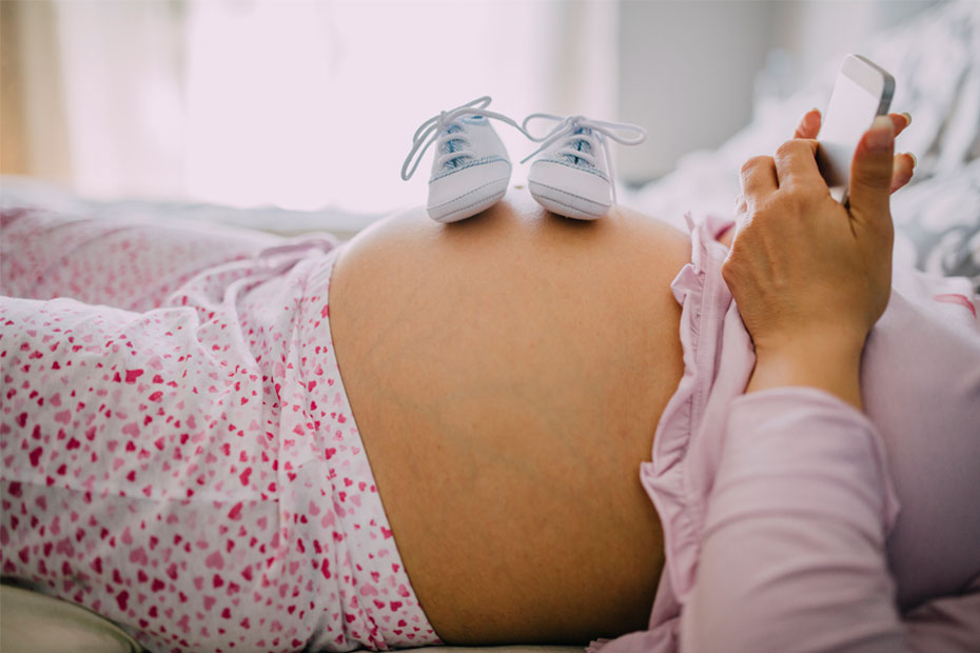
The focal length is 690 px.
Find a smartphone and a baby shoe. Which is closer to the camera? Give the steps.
Smartphone: pixel (850, 118), depth ≈ 42.9 cm
Baby shoe: pixel (577, 164), depth ≈ 50.7 cm
Depths: 42.9 < 50.7
Answer: smartphone
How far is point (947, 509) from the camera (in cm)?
38.3
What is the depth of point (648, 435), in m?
0.427
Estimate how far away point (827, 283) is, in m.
0.406
